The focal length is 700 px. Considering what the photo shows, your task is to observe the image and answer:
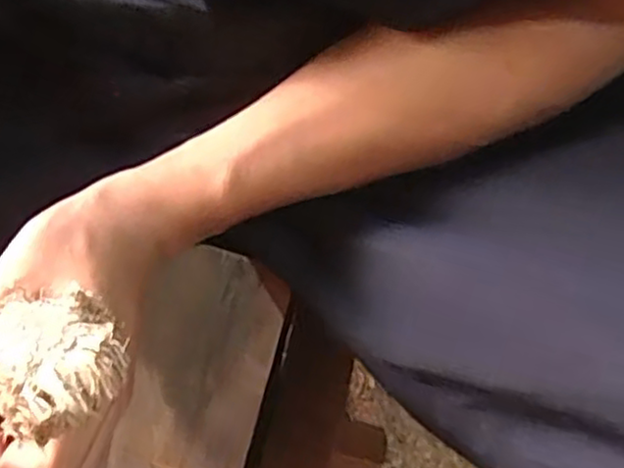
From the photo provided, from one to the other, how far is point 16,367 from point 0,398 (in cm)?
1.2

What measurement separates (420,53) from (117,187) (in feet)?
0.46

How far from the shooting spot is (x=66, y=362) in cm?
23.1

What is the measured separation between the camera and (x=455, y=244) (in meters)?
0.33

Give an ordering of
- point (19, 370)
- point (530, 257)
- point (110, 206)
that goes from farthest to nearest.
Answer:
point (530, 257) → point (110, 206) → point (19, 370)

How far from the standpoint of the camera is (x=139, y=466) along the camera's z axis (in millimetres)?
350

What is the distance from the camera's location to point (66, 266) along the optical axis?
273 mm

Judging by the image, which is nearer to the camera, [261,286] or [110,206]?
[110,206]

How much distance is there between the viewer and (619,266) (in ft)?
1.05

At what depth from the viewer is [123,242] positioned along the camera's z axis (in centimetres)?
28.9

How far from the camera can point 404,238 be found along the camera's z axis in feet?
1.10

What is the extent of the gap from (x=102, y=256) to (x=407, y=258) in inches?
5.32

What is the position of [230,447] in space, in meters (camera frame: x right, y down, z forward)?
(-0.043, 0.106, 0.354)

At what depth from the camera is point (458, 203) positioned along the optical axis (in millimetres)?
341

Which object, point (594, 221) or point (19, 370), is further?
point (594, 221)

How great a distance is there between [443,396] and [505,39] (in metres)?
0.15

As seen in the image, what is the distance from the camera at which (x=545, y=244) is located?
0.33 metres

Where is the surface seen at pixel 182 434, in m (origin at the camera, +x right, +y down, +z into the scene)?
(-0.067, 0.101, 0.353)

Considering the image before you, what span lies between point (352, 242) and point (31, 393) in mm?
168

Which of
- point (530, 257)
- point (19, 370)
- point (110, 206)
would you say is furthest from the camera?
point (530, 257)

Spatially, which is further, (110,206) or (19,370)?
(110,206)

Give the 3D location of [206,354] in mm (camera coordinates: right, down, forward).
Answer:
(-55, 61, 354)

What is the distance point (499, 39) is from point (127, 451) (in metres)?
0.26
